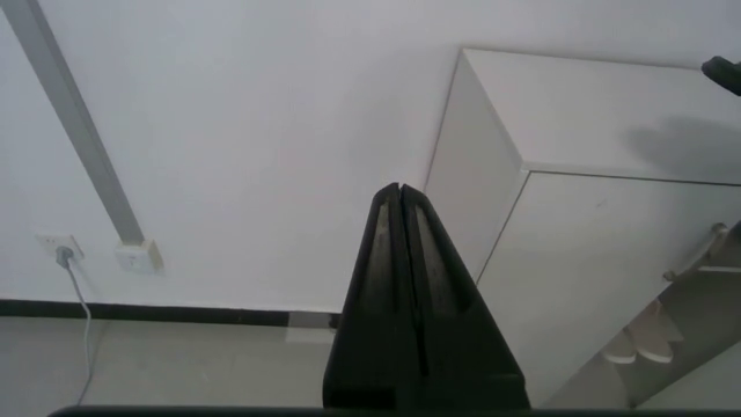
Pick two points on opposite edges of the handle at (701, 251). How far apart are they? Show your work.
Actual size ~ 9.6 cm
Edge pixels: (672, 281), (727, 227)
Apparent size = sqrt((727 - 672)**2 + (281 - 227)**2) = 77 px
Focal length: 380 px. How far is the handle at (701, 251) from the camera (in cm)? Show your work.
Depth = focal length * actual size / apparent size = 380 * 9.6 / 77 = 47.4 cm
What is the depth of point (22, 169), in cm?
75.0
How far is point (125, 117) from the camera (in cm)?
67.4
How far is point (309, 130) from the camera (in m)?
0.70
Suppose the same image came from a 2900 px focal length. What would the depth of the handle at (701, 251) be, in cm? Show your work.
Depth = focal length * actual size / apparent size = 2900 * 9.6 / 77 = 361.6 cm
